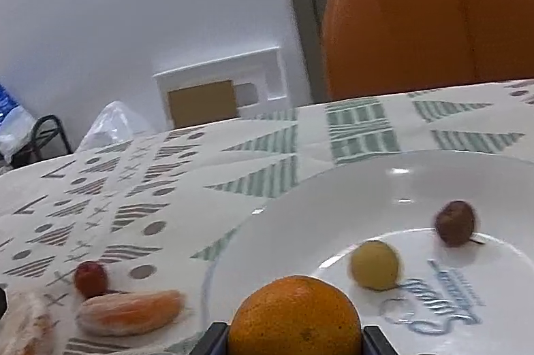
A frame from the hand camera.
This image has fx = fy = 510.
### If a cursor that belongs on the yellow-green fruit seen at column 376, row 263 sat on the red fruit seen at column 92, row 281 instead, which way would it be off, left or right?
left

### From the camera's spot, on which side of the yellow-green fruit seen at column 376, row 263 should I tell someone to look for the small orange fruit seen at column 292, row 343, right or left?
left

### Counting the small orange fruit seen at column 292, row 343 and the red fruit seen at column 92, row 281, how many lie further right in the image than the red fruit seen at column 92, row 281: none or one?
one

### Suppose someone insists the yellow-green fruit seen at column 376, row 263 is not farther from the camera than the small orange fruit seen at column 292, row 343. Are they right or wrong?
wrong

